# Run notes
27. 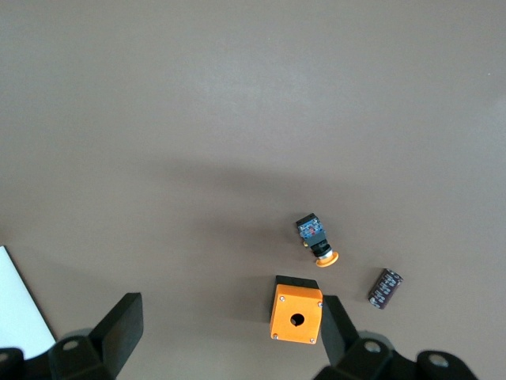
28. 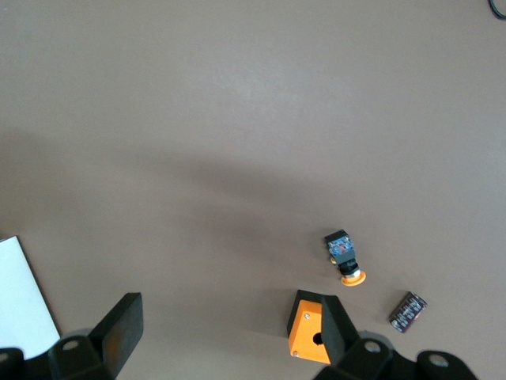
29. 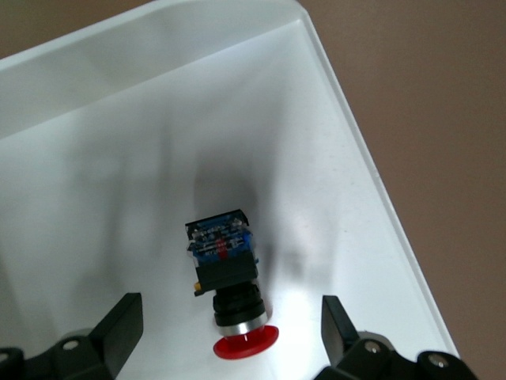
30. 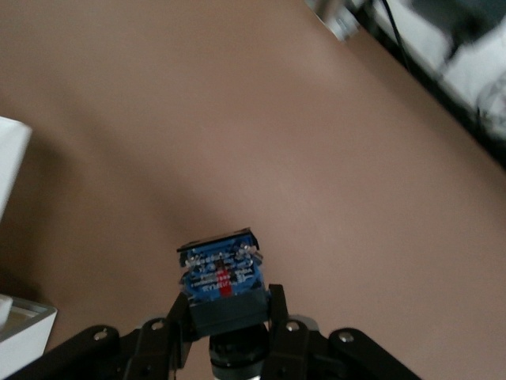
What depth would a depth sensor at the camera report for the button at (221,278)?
About 5.3 inches.

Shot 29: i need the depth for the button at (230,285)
About 6.6 inches.

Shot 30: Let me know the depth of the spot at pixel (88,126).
About 17.3 inches.

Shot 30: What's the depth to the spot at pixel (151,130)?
About 17.3 inches.

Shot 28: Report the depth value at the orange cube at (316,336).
About 18.0 inches.

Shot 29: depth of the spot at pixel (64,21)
About 8.3 inches.

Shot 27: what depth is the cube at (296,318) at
About 18.9 inches.

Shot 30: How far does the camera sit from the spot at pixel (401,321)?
About 16.9 inches.

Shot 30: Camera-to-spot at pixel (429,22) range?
About 15.0 inches.

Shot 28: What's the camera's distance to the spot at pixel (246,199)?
About 18.6 inches.

